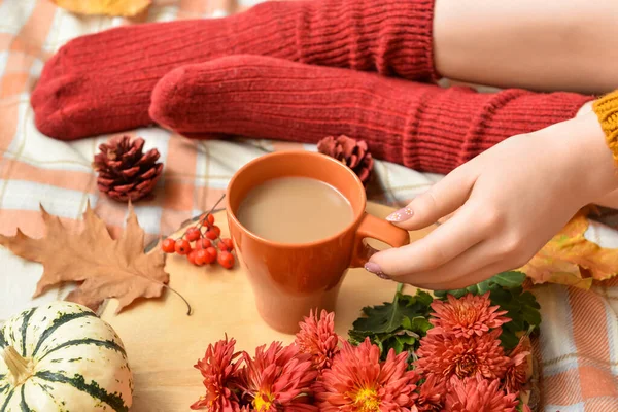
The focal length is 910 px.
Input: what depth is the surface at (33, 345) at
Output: 50.0 cm
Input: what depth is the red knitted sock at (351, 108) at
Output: 74.9 cm
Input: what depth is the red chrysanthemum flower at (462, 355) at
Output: 49.5 cm
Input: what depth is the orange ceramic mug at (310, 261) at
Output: 50.4 cm
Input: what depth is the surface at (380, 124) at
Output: 73.8 cm
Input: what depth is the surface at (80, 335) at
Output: 50.0 cm
